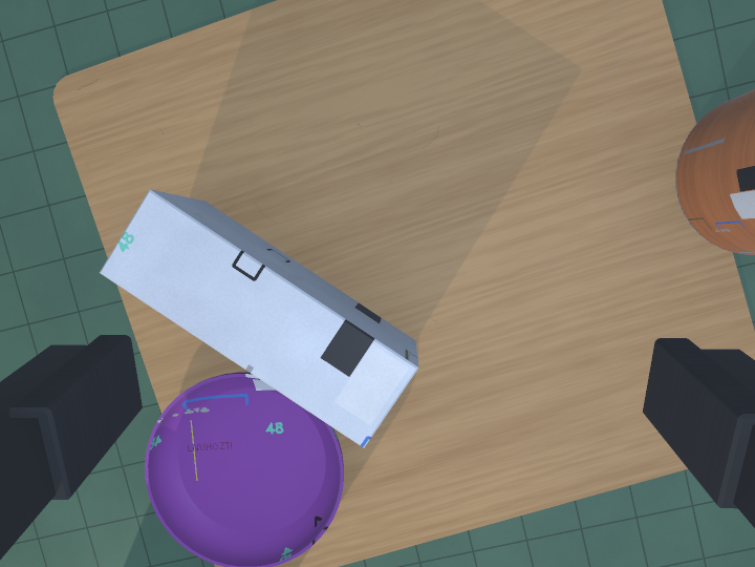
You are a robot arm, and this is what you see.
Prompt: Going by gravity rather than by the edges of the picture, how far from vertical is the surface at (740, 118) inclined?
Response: 0°

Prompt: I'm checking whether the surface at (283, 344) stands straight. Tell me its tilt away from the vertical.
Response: 90°

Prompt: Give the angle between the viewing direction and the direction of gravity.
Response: 5°

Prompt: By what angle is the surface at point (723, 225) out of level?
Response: 90°

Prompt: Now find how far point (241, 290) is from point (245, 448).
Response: 4.1 inches

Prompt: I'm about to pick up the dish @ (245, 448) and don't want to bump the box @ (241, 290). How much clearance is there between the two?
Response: 0.4 inches

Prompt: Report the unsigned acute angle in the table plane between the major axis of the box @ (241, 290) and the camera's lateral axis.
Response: 33°

